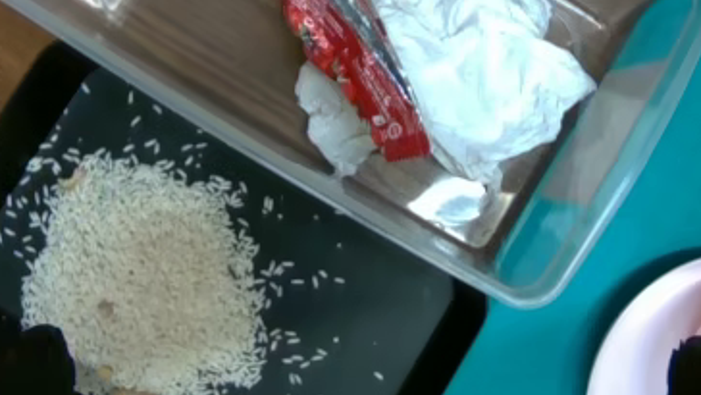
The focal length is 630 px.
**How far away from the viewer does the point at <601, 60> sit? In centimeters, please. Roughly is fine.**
36

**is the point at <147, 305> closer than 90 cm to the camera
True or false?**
True

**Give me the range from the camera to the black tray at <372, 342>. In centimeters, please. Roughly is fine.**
37

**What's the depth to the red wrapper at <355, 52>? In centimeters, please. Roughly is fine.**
32

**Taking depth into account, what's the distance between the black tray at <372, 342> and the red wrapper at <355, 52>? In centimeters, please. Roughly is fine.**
17

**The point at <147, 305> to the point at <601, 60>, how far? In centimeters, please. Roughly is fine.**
30

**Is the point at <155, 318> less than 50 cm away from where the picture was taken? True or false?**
True

